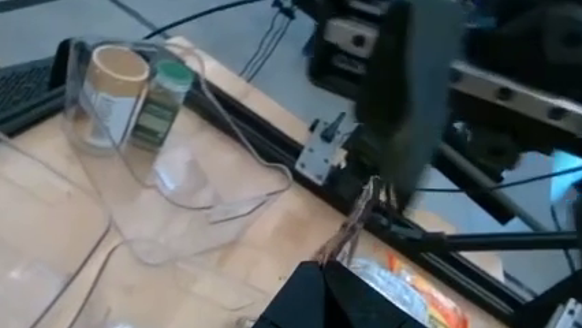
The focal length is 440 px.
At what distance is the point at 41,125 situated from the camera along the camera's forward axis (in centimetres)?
50.2

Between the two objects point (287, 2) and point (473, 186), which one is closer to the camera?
point (473, 186)

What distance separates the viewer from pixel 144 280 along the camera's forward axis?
1.403 feet

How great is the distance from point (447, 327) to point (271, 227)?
0.262m

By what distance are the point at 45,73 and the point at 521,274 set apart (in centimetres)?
274.8

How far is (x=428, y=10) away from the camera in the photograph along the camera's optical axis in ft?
0.517

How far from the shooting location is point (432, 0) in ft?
0.522

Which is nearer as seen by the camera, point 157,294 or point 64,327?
point 64,327

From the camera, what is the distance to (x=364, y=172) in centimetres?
68.2

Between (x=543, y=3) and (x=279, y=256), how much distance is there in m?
0.431

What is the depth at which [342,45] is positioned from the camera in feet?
0.639

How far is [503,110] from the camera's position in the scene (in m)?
0.184

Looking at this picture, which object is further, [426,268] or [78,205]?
[426,268]

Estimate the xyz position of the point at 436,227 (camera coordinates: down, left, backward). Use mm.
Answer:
(116, -263, -805)

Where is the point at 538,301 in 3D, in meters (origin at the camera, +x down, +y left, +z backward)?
(0.212, -0.381, -0.677)

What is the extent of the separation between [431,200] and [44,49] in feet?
5.981

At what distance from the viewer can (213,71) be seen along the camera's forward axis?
787mm

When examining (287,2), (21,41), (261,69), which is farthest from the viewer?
(261,69)

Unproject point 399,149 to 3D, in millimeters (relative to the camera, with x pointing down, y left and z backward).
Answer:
(-4, -32, -133)

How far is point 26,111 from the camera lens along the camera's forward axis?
19.07 inches

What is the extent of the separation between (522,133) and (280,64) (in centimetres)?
293.1

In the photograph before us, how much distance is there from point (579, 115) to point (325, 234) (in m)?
0.480

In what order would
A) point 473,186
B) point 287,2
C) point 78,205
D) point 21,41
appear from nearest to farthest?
point 78,205
point 473,186
point 287,2
point 21,41
